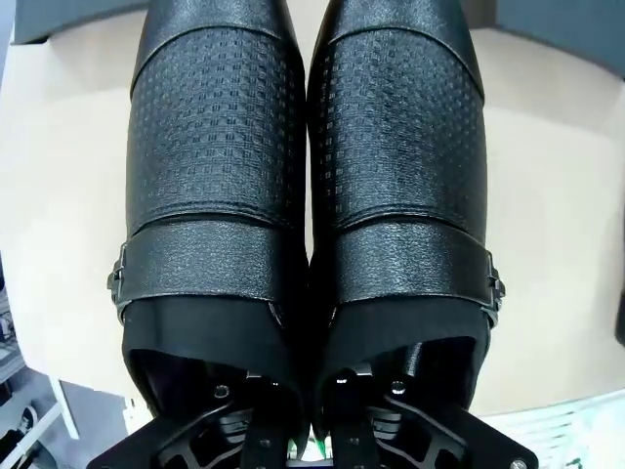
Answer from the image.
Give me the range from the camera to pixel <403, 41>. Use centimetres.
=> 11.1
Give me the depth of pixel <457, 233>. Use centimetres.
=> 10.8
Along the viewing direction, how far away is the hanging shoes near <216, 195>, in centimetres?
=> 10.6
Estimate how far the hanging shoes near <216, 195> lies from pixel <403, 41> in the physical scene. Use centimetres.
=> 8.5
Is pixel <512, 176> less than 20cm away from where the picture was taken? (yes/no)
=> No.
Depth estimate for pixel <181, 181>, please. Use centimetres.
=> 10.7
